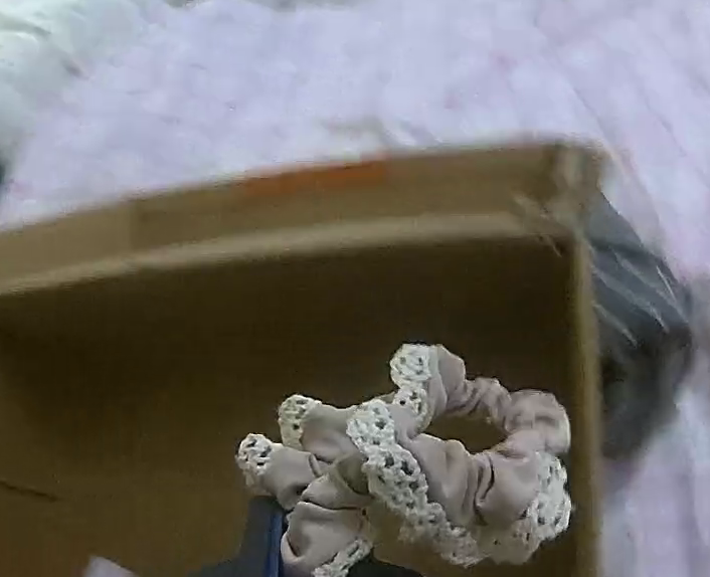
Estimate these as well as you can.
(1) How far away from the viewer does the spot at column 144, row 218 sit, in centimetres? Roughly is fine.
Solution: 42 cm
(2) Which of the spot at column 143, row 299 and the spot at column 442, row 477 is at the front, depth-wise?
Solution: the spot at column 442, row 477
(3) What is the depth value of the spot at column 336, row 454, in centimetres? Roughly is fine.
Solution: 11 cm
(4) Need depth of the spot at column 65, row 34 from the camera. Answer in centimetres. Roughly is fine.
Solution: 70 cm
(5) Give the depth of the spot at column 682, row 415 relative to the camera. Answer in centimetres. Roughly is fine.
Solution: 28 cm
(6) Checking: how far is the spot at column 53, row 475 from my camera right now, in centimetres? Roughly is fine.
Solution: 31 cm
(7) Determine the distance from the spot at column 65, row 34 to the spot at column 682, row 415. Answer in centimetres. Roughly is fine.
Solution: 79 cm
